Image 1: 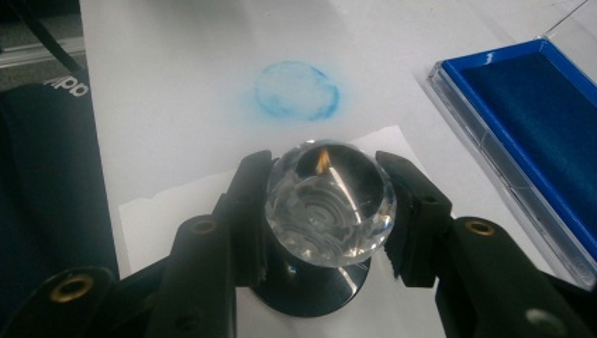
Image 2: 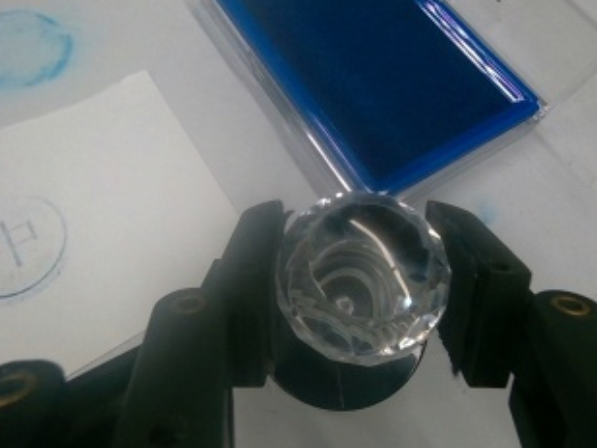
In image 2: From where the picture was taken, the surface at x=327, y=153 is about 15.4 cm away.
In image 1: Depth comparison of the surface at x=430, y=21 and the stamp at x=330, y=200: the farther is the surface at x=430, y=21.
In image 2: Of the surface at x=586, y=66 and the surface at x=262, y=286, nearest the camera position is the surface at x=262, y=286.
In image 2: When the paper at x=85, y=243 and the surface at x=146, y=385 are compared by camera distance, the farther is the paper at x=85, y=243.
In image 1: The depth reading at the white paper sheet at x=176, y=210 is 13.7 cm.
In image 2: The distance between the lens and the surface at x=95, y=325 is 14.5 cm.
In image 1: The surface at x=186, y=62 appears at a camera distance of 17.9 cm.
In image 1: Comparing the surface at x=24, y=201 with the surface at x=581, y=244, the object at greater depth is the surface at x=24, y=201.
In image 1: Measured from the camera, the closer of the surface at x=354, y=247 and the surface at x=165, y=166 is the surface at x=354, y=247.
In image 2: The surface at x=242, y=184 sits 16.4 cm from the camera.
